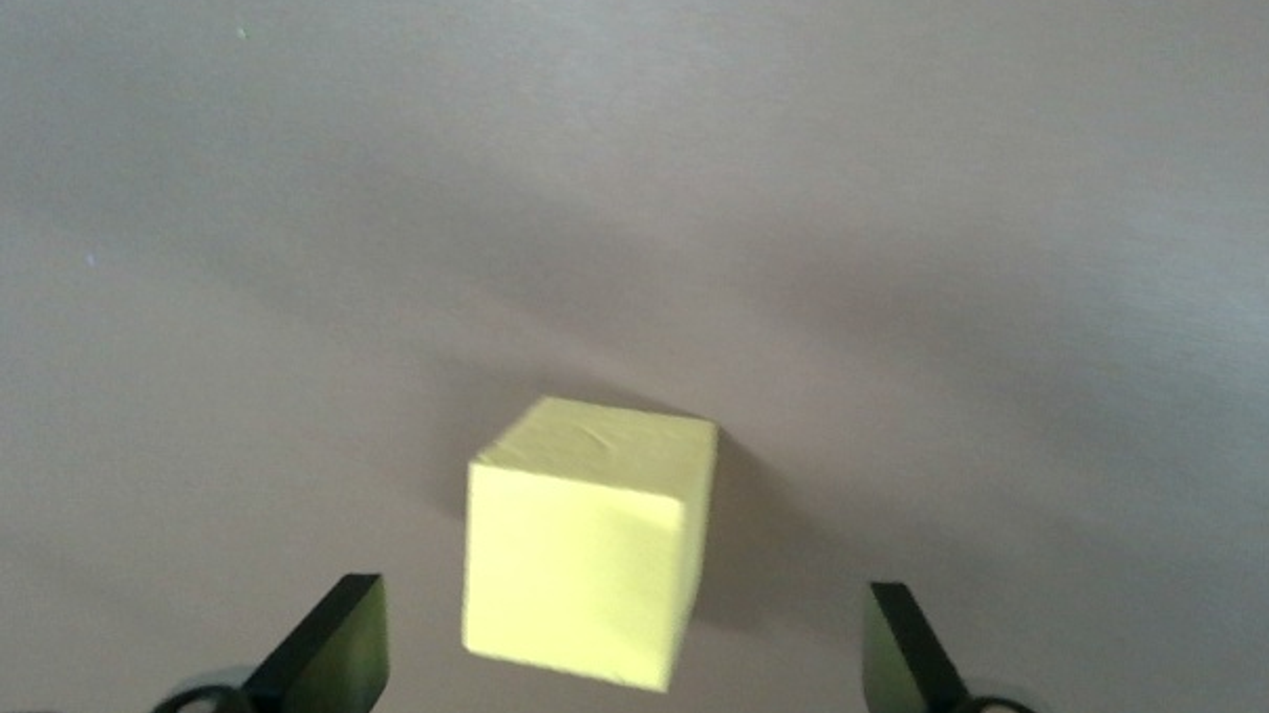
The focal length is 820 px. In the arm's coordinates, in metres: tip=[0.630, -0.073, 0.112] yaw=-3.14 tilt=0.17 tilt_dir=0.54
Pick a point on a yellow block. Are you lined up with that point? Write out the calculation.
Yellow block: at (590, 495)
Going straight down, the gripper lands at: (668, 515)
Error right in the image ≈ -0.021 m
Error up in the image ≈ 0.005 m
Image right, in the arm's axes = (cos(yaw), sin(yaw)) = (cos(-3.14), sin(-3.14)) = (-1.000, -0.002)
Image up, in the arm's axes = (-sin(yaw), cos(yaw)) = (0.002, -1.000)
Move = error right × image right + error up × image up = -0.021 × (-1.000, -0.002) + 0.005 × (0.002, -1.000) = (0.021, -0.005) m
New position = tip + move = (0.630, -0.073) + (0.021, -0.005) = (0.651, -0.078) m
Distance to move = √(0.021² + (-0.005)²) = 0.022 m
Lined up (within 0.02 m)? 0.022 ≥ 0.02, so no
